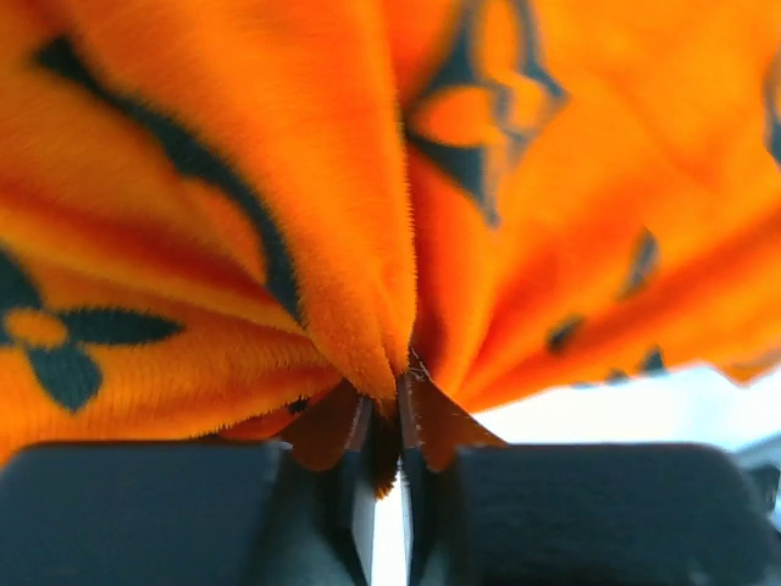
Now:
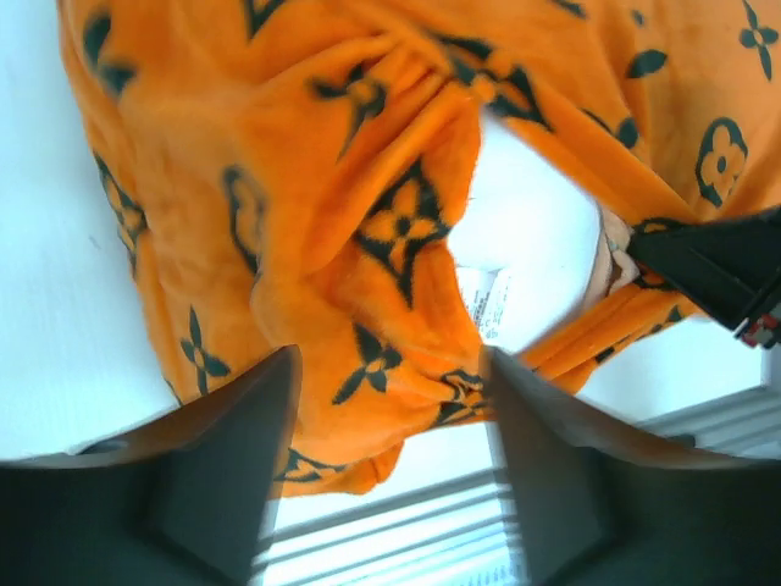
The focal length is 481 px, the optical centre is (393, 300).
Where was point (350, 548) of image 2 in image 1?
out of view
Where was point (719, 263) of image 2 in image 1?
out of view
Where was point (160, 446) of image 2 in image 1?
on the gripper
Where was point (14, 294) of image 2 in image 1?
out of view
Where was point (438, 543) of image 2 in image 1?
out of view
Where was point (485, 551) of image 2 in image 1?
out of view
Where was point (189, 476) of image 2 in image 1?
on the gripper
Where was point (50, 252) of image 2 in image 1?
out of view
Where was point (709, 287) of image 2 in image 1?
out of view
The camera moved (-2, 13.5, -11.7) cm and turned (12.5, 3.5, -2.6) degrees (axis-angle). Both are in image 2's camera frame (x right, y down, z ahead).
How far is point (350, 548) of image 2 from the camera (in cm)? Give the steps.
In image 1: out of view, so can't triangulate
Depth by eye ~ 46.4 cm
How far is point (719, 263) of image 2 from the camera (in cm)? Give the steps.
In image 1: out of view, so can't triangulate
Depth by eye ~ 27.0 cm
